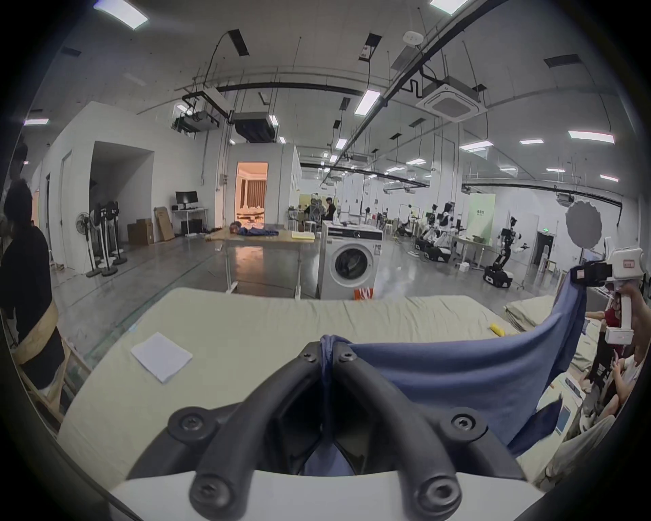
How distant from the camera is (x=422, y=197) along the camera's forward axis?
789.3cm

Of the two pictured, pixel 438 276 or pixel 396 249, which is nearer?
pixel 438 276

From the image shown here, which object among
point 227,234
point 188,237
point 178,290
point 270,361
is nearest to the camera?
point 270,361

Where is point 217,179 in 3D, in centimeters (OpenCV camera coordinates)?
(-351.1, -264.1, 524.8)

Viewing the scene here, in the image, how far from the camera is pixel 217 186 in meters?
5.344

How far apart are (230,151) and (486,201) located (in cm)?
829.3

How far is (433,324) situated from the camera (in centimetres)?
83.3

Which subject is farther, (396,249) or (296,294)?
(396,249)

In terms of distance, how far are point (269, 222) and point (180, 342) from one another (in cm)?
632.4

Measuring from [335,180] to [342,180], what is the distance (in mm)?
296

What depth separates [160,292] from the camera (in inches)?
68.25

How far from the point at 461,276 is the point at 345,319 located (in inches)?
153.95

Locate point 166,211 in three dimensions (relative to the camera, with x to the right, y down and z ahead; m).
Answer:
(-4.255, -1.321, 3.865)

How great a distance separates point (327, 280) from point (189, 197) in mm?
5007

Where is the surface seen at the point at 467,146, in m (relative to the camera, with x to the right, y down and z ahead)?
(4.057, -3.293, 3.879)

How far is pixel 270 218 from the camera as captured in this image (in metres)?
6.419

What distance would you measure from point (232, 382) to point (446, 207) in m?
5.449

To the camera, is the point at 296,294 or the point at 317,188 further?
the point at 317,188

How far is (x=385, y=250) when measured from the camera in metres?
5.326

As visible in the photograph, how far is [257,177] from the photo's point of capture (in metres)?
6.540

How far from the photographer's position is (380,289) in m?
2.723

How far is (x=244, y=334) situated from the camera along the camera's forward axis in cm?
66.2

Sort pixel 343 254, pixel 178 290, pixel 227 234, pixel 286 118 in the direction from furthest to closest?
pixel 286 118 → pixel 343 254 → pixel 227 234 → pixel 178 290
